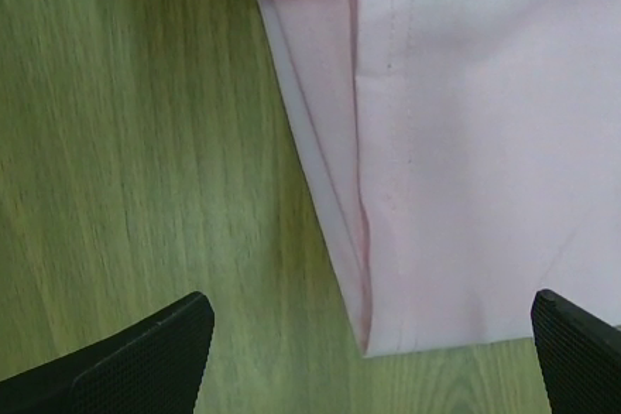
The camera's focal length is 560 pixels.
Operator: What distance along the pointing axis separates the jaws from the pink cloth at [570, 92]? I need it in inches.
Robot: 3.4 inches forward.
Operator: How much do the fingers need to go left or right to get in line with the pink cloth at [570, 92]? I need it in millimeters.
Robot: Probably 72 millimeters to the right.
